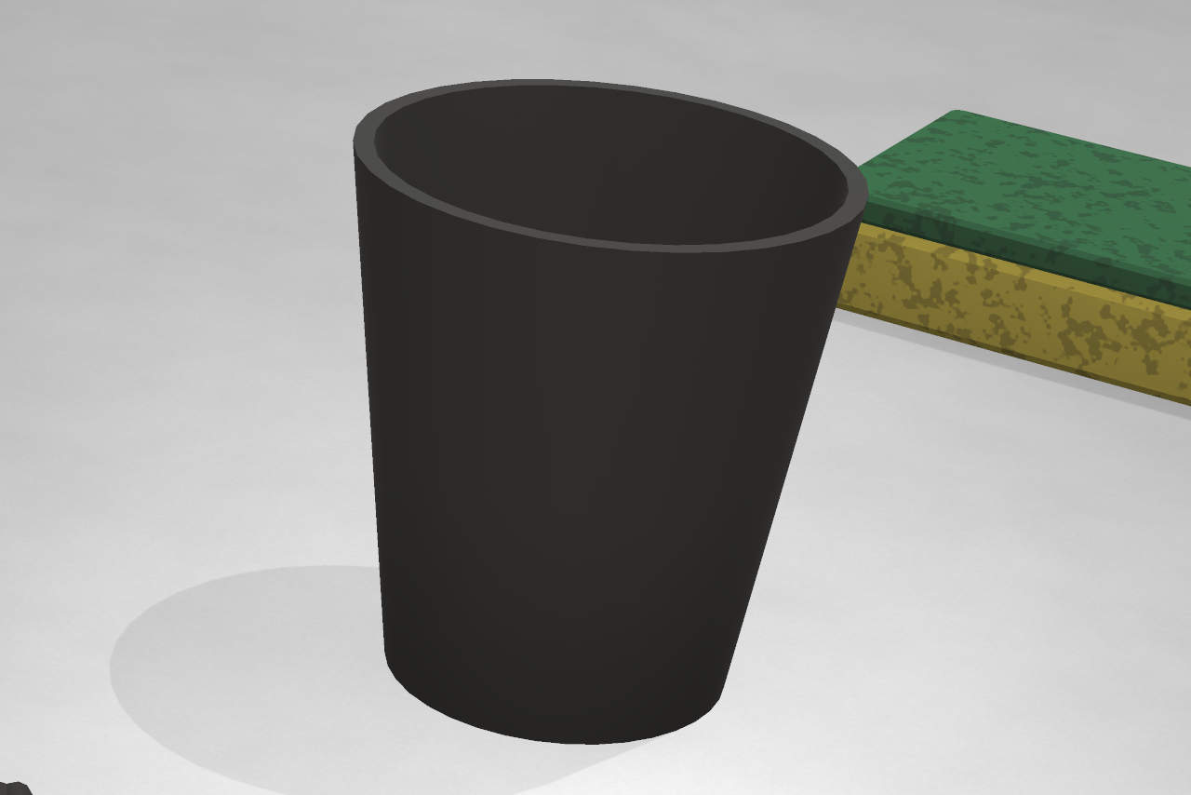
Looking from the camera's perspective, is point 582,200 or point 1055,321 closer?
point 582,200

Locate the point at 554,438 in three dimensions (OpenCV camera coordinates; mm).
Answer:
(-6, 6, 488)

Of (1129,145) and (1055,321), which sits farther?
(1129,145)

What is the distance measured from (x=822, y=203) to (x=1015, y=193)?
0.603ft

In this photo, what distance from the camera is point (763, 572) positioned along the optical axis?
0.577 m

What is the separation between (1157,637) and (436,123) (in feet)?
0.487

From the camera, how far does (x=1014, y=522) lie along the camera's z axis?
0.607m

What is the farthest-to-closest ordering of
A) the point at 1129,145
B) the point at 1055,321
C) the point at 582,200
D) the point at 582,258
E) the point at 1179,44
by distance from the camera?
the point at 1179,44, the point at 1129,145, the point at 1055,321, the point at 582,200, the point at 582,258

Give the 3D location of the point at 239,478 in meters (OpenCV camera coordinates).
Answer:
(-0.061, 0.014, 0.590)

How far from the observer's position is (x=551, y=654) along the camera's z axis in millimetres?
506

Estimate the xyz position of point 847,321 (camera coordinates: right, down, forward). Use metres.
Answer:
(0.050, -0.015, 0.690)

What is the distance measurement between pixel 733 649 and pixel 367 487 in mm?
90

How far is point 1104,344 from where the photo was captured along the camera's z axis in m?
0.670

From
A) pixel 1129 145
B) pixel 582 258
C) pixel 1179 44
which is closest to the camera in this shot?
pixel 582 258

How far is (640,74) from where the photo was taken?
0.831 metres

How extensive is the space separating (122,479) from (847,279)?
17.3cm

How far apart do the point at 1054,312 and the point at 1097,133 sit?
16.3cm

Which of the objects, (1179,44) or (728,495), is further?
(1179,44)

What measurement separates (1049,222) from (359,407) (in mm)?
148

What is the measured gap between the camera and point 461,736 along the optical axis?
1.682 ft

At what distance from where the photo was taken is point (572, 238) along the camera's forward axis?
47.4 cm

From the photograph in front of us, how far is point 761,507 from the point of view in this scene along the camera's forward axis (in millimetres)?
511

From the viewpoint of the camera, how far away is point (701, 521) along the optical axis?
0.500m
